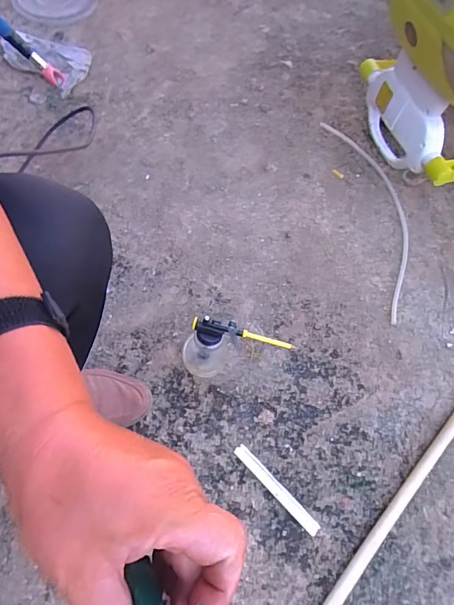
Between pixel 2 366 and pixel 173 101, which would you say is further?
pixel 173 101

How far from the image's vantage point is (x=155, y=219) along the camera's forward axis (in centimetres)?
95.5

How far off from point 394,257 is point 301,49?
755 mm

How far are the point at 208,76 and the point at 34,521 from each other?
1289mm

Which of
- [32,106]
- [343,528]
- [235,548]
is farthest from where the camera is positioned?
[32,106]

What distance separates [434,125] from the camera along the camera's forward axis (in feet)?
2.755

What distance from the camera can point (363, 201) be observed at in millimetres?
966

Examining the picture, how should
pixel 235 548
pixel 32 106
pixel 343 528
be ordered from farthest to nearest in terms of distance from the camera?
pixel 32 106
pixel 343 528
pixel 235 548

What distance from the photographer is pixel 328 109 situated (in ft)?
3.648

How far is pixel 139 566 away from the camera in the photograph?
228mm

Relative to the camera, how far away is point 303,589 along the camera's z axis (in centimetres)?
62.7

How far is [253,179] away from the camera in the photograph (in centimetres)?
101.3

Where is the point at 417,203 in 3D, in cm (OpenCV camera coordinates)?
(42.5, -22.2, 95.2)

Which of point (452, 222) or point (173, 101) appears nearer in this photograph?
point (452, 222)

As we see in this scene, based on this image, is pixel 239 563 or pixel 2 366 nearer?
pixel 239 563

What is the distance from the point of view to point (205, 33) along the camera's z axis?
1.378 metres

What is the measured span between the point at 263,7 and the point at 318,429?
4.511 ft

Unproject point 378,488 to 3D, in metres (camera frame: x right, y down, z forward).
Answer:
(0.247, 0.305, 0.695)

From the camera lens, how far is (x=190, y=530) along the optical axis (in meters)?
0.199

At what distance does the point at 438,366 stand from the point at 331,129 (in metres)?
0.632

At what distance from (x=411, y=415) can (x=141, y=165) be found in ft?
2.666

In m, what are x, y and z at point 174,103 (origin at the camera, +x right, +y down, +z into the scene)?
(-0.145, -0.550, 1.174)

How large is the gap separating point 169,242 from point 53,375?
706 millimetres
